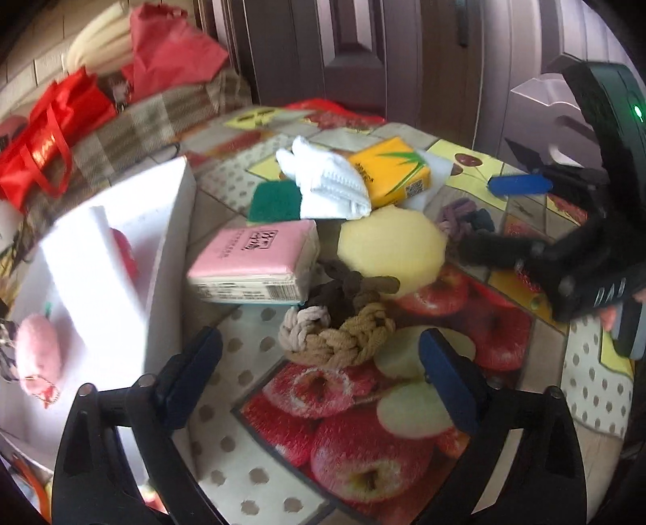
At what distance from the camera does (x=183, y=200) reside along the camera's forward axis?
203 millimetres

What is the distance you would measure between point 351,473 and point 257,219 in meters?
0.16

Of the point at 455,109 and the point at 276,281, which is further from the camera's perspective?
the point at 455,109

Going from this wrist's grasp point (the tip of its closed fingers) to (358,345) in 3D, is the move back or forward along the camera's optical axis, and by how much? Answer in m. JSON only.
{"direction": "back", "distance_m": 0.023}

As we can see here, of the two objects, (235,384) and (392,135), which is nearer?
(235,384)

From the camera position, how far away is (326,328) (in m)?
0.12

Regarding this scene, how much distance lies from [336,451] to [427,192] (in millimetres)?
204

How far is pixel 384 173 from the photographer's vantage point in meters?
0.17

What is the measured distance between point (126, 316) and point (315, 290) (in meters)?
0.14

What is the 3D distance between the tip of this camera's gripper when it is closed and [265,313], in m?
0.04

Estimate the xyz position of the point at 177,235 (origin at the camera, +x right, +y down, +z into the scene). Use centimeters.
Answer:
(-11.1, -2.3, 17.2)

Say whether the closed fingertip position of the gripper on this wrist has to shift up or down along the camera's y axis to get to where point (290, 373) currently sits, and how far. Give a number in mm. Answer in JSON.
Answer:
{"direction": "down", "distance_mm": 22}

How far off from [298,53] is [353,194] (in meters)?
0.80

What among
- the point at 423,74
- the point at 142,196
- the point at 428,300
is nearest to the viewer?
the point at 428,300

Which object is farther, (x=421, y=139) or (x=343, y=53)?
(x=343, y=53)

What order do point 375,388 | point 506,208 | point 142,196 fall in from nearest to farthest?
1. point 375,388
2. point 506,208
3. point 142,196

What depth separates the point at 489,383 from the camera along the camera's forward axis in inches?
3.99

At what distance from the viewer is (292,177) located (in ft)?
0.55

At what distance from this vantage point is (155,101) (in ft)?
1.40

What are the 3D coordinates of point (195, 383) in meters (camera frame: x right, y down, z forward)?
(-0.046, 0.044, 0.077)

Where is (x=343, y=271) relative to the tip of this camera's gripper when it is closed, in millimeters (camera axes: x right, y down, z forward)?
(14, -31, 7)

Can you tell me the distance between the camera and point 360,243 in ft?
0.48

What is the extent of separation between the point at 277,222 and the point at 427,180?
11.8 cm

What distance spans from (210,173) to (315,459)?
12.63 inches

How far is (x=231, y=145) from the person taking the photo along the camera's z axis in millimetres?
344

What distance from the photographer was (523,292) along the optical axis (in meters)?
0.13

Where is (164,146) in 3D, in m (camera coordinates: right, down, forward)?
(-0.345, -0.263, 0.431)
